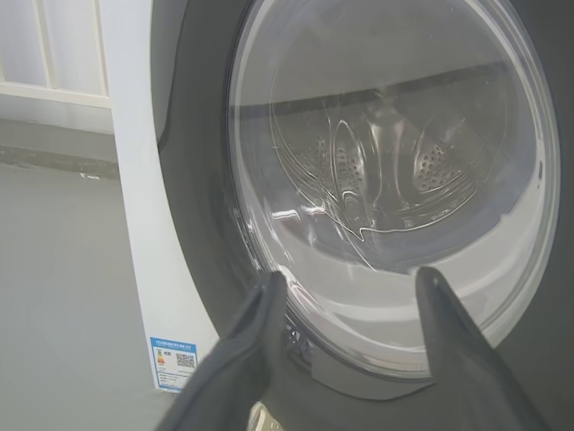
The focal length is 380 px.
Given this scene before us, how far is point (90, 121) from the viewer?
5.269 ft

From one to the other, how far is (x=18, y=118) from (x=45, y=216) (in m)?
0.69

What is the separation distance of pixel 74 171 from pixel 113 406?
1036 millimetres

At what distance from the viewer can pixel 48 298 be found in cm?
86.6

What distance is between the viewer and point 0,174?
4.675ft

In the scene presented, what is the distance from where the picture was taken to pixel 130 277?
37.00 inches

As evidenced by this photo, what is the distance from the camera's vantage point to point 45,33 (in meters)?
1.38

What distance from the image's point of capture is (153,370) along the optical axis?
0.61 metres

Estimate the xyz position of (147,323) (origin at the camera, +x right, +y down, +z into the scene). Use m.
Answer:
(-0.190, 0.151, 0.571)

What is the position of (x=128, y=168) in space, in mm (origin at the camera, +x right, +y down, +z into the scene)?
(-173, -51, 473)

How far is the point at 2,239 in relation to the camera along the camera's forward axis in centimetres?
106.9

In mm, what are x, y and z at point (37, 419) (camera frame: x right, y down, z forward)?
(-365, 303, 616)

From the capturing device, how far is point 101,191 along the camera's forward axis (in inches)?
53.16

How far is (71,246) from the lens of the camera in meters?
1.05
